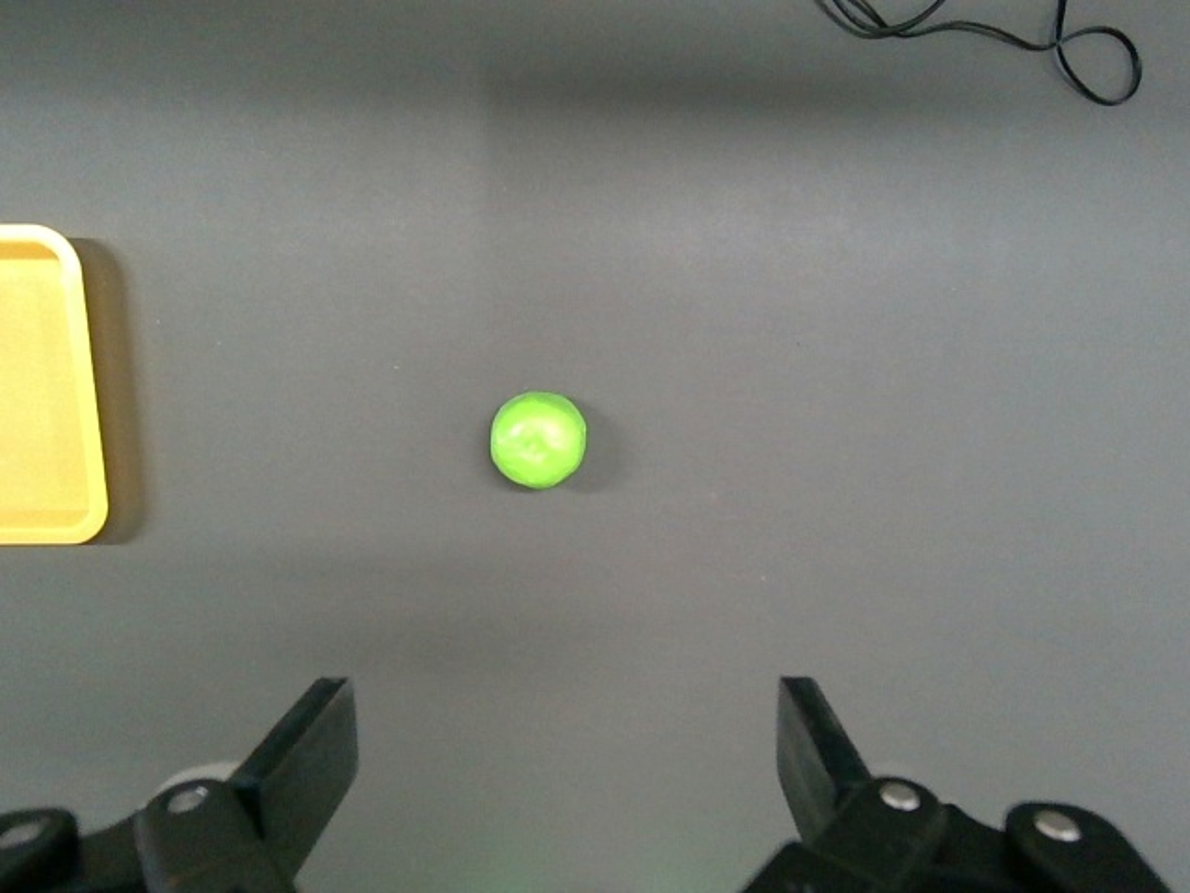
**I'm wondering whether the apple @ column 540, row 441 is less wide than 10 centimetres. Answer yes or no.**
Yes.

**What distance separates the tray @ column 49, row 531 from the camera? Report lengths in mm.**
Approximately 621 millimetres.

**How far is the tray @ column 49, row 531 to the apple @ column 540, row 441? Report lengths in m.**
Approximately 0.445 metres.

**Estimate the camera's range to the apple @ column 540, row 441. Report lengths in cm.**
Approximately 55.7 centimetres.

